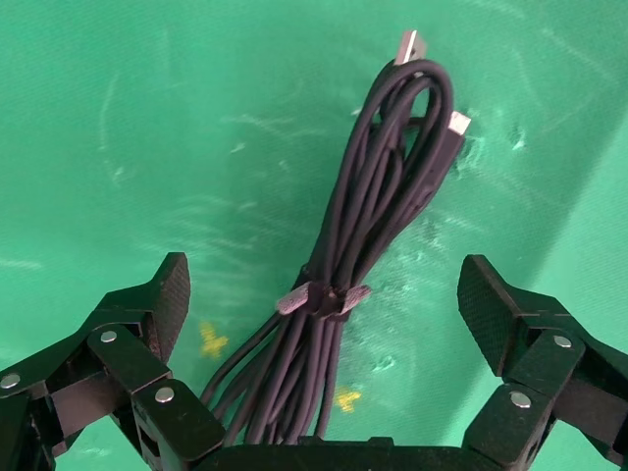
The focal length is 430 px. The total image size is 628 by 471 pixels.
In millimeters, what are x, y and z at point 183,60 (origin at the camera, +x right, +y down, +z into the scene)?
(-52, -69, 167)

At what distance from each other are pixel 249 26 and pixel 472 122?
9.8 centimetres

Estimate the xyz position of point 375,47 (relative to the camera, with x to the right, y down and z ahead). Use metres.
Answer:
(0.024, -0.075, 0.173)

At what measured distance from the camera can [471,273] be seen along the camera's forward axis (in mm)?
149

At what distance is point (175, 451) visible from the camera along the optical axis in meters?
0.072

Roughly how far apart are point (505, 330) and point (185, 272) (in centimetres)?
10.6

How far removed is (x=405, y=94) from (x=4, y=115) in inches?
6.07

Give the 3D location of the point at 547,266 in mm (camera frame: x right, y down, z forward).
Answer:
(103, 14, 191)

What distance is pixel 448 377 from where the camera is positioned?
195 mm

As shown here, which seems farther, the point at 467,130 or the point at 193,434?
the point at 467,130

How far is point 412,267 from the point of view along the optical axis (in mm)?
186

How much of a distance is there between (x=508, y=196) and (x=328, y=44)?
99mm

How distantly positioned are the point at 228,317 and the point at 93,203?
0.238ft

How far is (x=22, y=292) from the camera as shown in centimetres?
17.4

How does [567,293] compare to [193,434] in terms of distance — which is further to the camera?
[567,293]

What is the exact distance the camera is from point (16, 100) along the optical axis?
0.164m

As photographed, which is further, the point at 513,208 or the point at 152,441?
the point at 513,208

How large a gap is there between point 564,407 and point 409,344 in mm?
88

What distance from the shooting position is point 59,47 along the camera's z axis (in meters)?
0.162

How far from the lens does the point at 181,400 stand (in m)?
0.083

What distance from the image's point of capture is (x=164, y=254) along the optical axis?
177 millimetres
